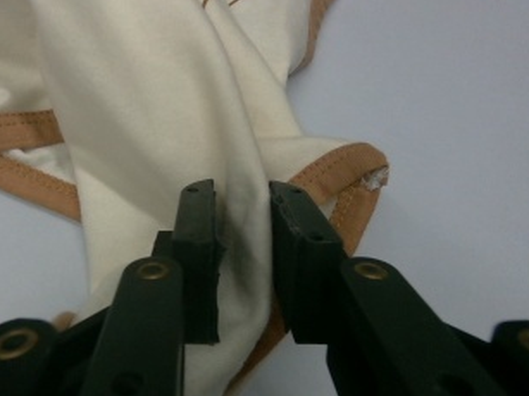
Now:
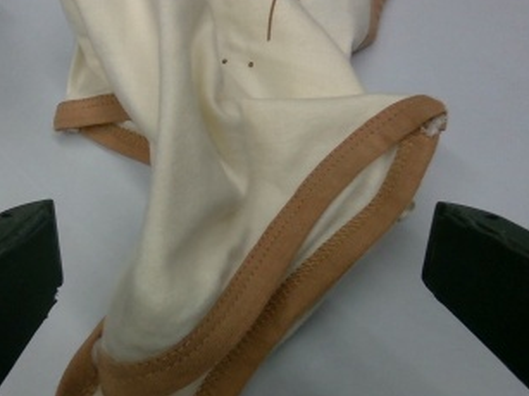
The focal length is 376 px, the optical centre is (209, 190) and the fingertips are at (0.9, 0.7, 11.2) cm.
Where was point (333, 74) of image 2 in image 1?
[268, 110]
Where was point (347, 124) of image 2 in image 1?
[283, 171]
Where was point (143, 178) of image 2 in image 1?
[43, 227]
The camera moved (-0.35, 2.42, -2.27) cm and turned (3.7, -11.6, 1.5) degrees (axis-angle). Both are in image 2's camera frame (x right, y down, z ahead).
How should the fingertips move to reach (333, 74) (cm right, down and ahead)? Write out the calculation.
Match in image 1: (268, 110)
Lens distortion: small
Corrected for the turn = (268, 110) rotated by (-3.7, 11.6, -1.5) degrees = (347, 129)
Parallax in y = 129 - 74 = 55 px
Pixels from centre = 129 - 190 = -61 px
Depth = (focal length × move down - pixels from centre × move ahead) / parallax = (376 × 2.42 - (-61) × (-2.27)) / 55 = (909.92 - 138.47) / 55 = 771.45 / 55 = 14.0 cm
Right of the camera = (x - centre x) × depth / focal length = (333 - 209) × 14.0 / 376 = 4.6 cm
Down from the camera = (y - centre y) × depth / focal length = (74 - 190) × 14.0 / 376 = -4.3 cm
Offset = (right, down, depth) - fingertips = (4.6, -4.3, 14.0) - (0.9, 0.7, 11.2) = (3.7, -5.0, 2.8) cm
Between the fingers? no
